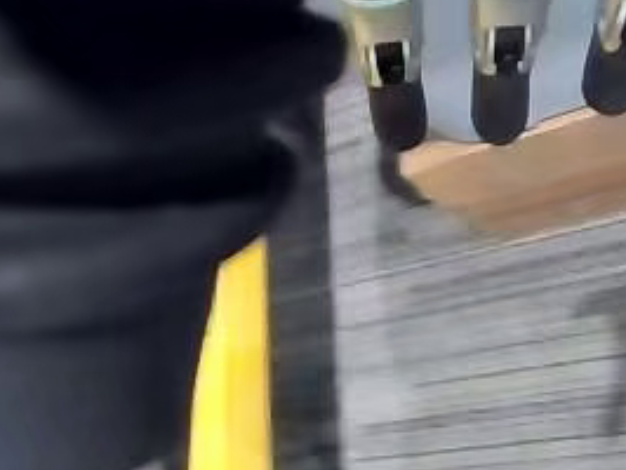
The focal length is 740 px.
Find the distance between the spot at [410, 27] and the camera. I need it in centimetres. 15.0
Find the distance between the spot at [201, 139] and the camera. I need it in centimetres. 6.4
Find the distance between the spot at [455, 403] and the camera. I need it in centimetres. 70.0
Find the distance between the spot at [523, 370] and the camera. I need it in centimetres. 68.0
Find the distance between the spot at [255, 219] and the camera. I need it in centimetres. 7.4
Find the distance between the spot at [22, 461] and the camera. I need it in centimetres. 7.2
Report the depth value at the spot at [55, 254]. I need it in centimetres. 6.0
